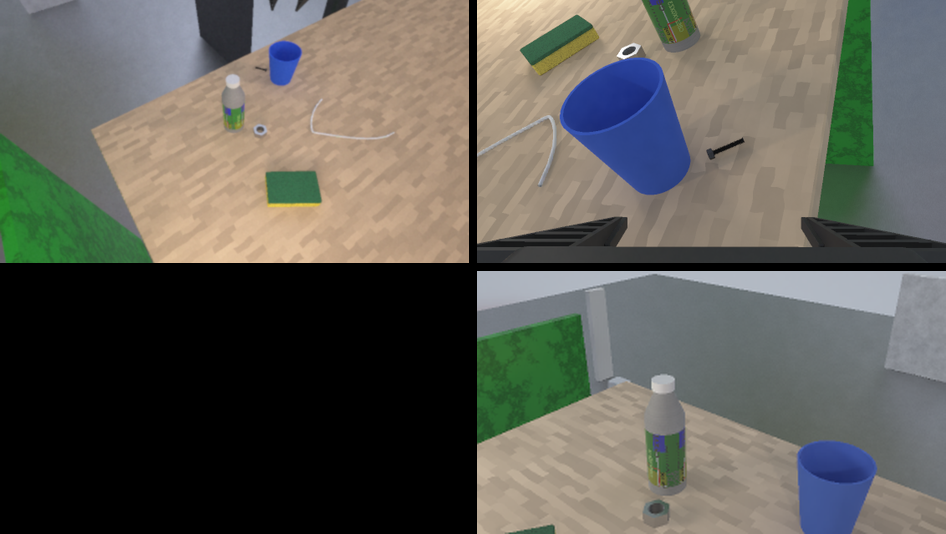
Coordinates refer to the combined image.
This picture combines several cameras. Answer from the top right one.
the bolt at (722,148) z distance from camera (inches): 13.9
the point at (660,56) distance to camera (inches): 20.2
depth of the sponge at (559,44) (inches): 22.9
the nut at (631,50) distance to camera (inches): 20.9
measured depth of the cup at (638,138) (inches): 11.3
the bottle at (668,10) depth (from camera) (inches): 18.3
